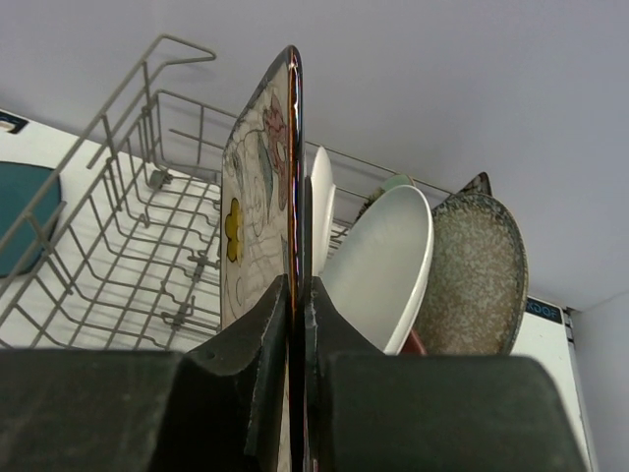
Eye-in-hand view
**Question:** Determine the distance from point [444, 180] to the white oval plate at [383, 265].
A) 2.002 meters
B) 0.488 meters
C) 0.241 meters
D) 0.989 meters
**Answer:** C

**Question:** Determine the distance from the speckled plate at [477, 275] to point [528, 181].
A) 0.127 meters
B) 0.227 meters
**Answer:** B

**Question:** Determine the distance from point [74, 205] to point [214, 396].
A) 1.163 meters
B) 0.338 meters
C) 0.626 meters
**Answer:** C

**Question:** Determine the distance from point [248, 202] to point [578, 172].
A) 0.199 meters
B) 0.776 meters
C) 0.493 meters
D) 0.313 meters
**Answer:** C

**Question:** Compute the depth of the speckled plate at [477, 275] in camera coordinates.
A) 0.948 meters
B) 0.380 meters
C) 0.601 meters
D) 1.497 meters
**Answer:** B

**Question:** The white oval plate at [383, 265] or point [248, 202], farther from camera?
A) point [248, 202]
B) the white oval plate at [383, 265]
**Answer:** B

